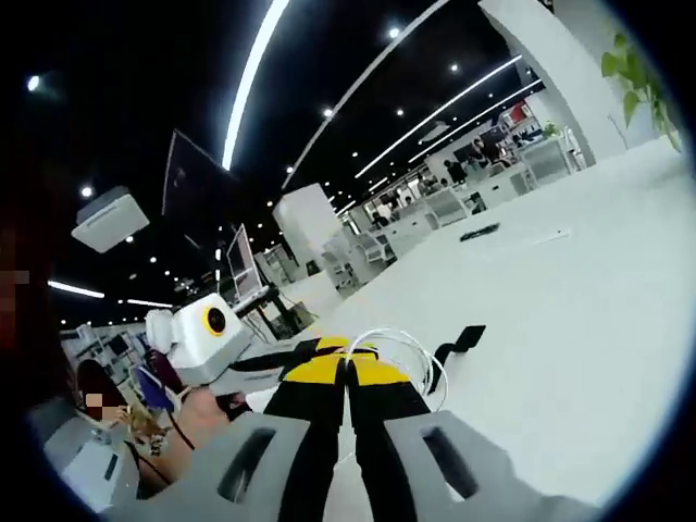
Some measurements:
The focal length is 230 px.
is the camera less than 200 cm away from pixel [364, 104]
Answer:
No
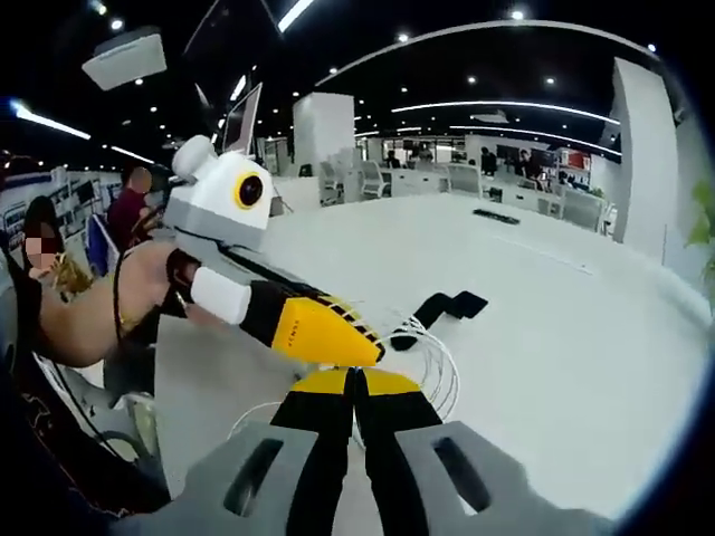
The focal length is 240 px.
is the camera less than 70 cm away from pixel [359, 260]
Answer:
Yes
